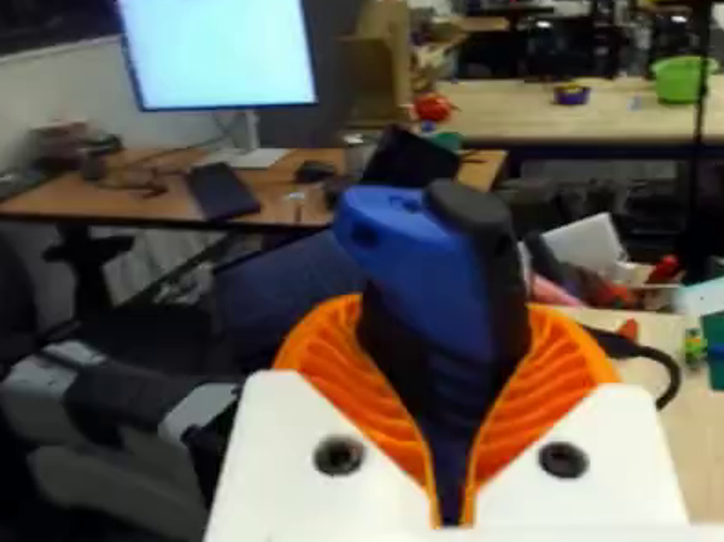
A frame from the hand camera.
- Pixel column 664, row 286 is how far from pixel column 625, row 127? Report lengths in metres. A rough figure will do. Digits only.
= 1.2
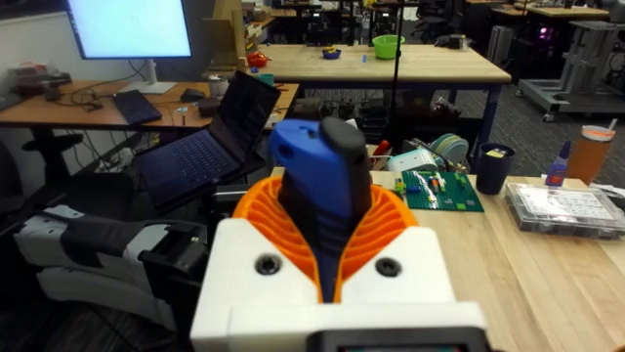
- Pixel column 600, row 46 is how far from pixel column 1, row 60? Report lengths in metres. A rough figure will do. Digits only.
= 5.1
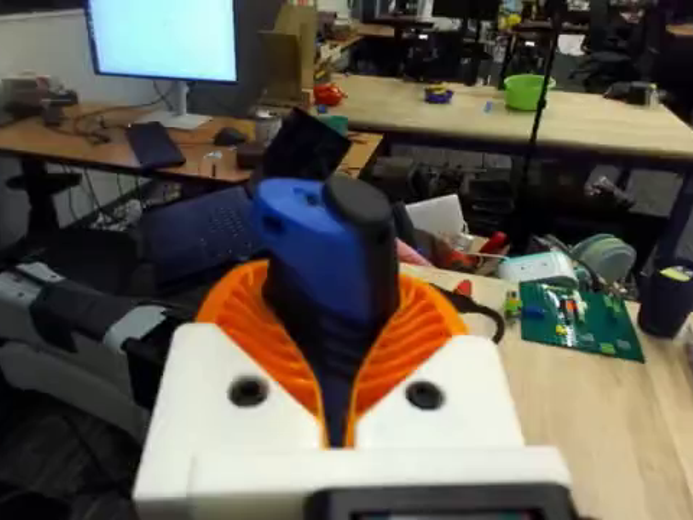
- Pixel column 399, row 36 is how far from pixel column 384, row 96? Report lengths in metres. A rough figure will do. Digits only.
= 1.3
